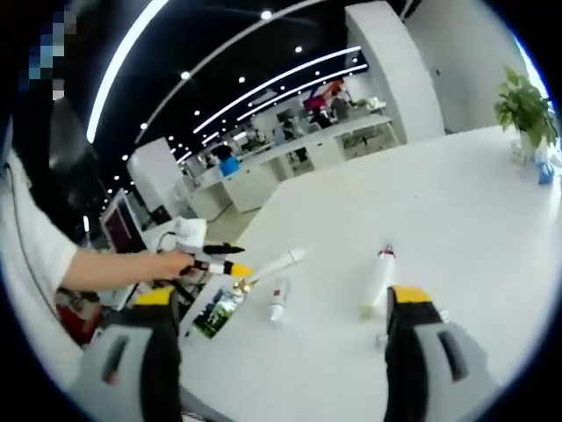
Q1. How much deeper does the spot at pixel (200, 197) sit in the image than the spot at pixel (358, 259)?
A1. approx. 315 centimeters

Q2. How far away does the spot at pixel (270, 98) sit from the point where this was shot?
A2. approx. 490 centimeters

Q3. Need depth of the spot at pixel (335, 153) from the camera.
A3. approx. 222 centimeters

Q4. Of the two, the spot at pixel (237, 141) and the spot at pixel (386, 81), which one is farther back?
A4. the spot at pixel (237, 141)

Q5. distance from camera to the spot at pixel (311, 125)?
A5. approx. 389 centimeters

Q6. How far do you reckon the spot at pixel (237, 141) is from the spot at pixel (200, 197)?
A6. approx. 258 centimeters

